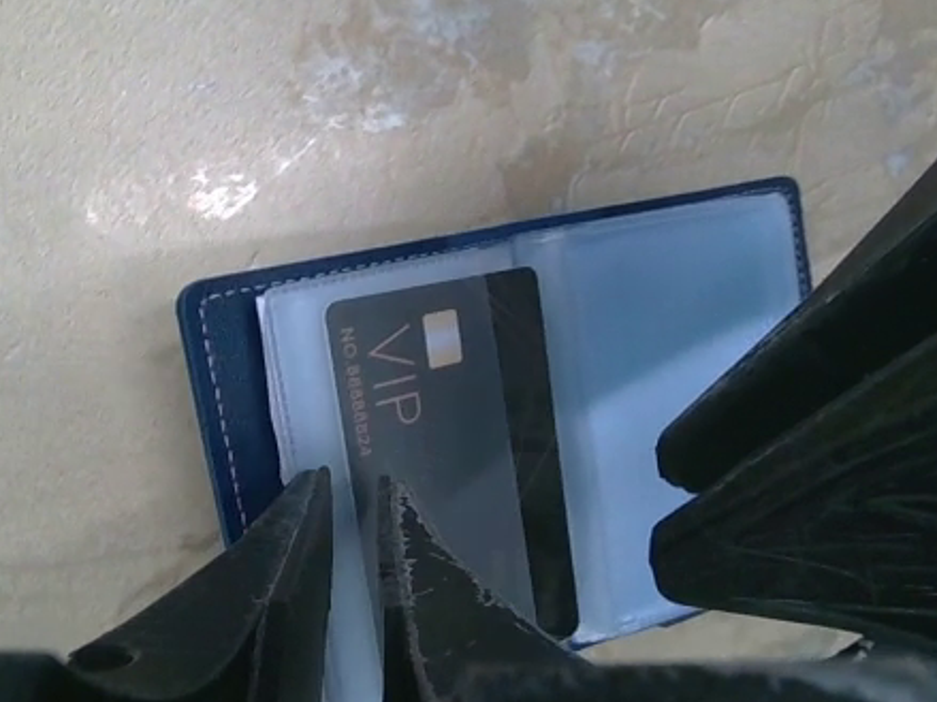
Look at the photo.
Q: which way does the black VIP card need to move to get to the card holder at (666, 286)? left or right?
A: right
Q: Determine whether a 7 cm forward translation of the gripper moves the fingertips beyond the point level with the black VIP card. Answer yes or no.
A: yes
